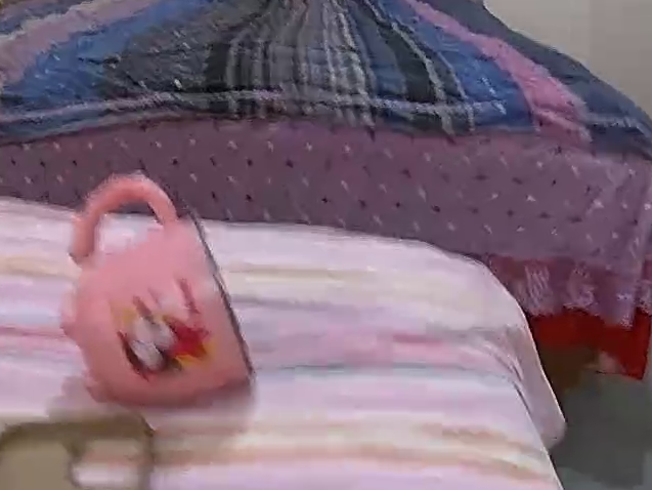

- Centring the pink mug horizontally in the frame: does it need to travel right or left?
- Right.
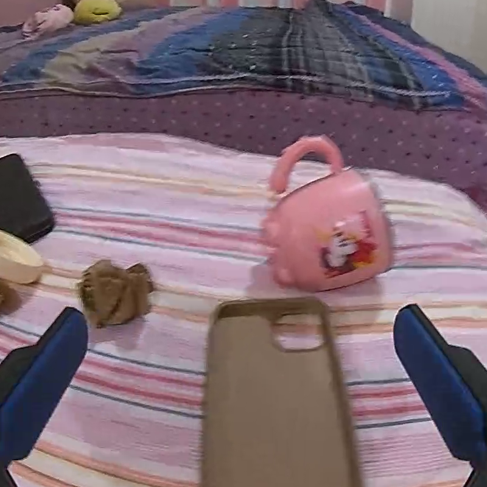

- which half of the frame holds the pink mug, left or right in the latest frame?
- Right.
